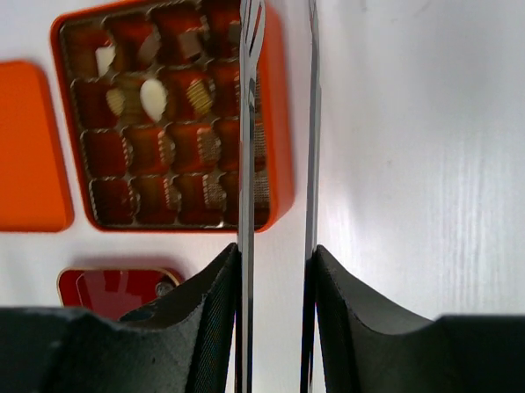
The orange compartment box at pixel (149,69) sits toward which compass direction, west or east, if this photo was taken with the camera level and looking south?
east
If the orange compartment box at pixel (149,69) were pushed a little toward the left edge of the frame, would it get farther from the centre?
yes
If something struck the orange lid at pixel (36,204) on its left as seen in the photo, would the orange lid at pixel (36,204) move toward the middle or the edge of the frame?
the middle
